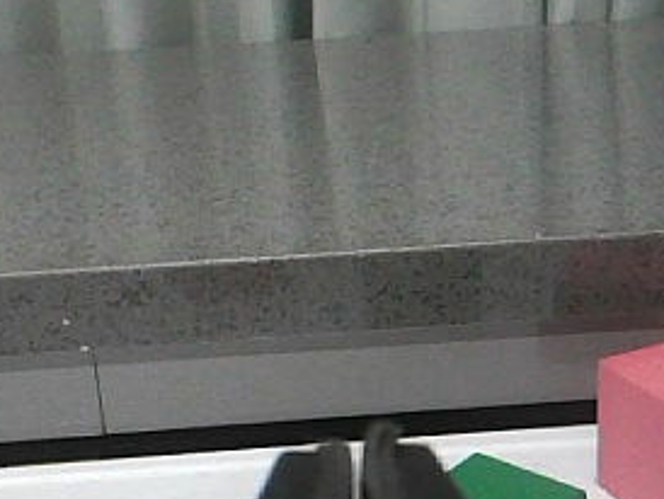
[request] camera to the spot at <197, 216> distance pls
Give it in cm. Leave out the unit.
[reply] 60.1
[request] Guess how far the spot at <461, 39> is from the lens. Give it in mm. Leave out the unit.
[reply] 1110
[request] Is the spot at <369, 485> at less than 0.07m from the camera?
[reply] no
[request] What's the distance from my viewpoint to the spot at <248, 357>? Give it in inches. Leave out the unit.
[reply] 22.1
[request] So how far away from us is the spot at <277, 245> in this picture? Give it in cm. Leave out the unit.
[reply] 55.0
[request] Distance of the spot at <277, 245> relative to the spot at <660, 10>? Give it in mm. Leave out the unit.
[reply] 746
